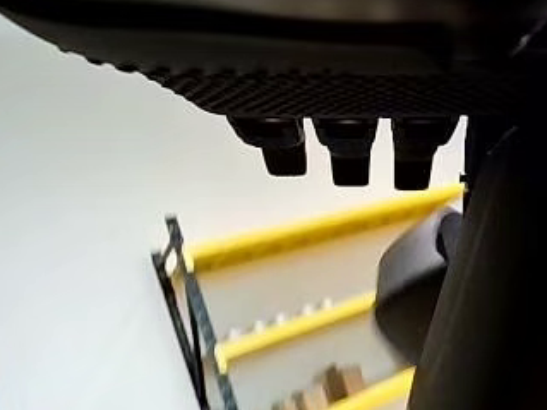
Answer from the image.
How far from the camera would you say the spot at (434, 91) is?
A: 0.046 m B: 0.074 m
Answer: B: 0.074 m
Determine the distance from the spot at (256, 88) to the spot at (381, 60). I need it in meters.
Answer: 0.024 m
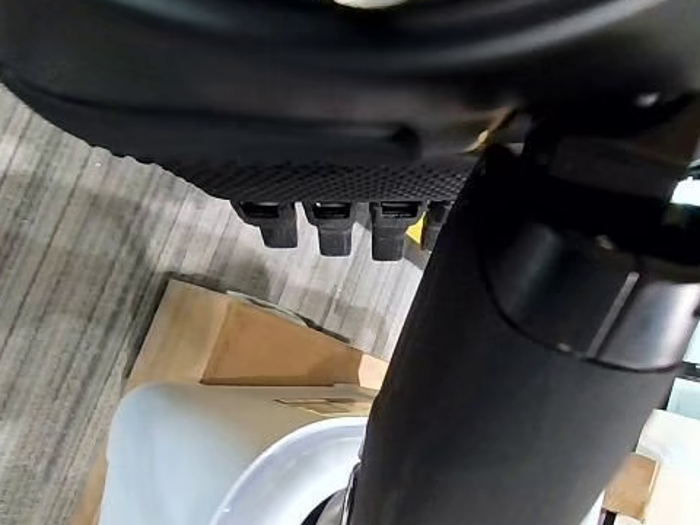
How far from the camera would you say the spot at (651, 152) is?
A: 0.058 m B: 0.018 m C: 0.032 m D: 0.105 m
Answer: A: 0.058 m
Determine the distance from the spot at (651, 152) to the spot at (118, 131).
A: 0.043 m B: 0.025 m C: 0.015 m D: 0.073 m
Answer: D: 0.073 m
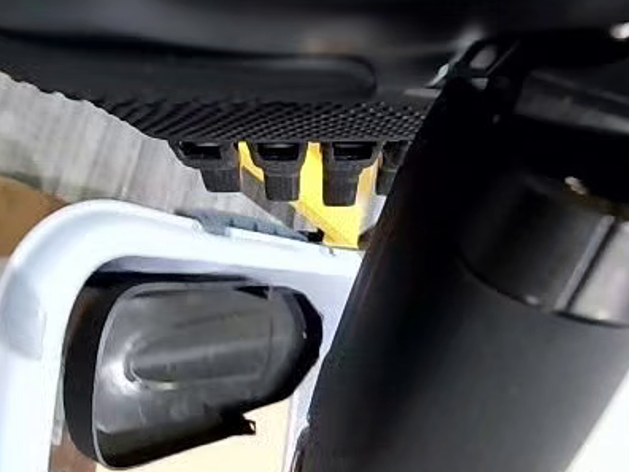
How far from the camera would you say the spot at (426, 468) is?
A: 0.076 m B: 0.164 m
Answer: A: 0.076 m
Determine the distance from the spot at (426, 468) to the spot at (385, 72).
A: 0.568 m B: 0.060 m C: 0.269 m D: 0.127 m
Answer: B: 0.060 m
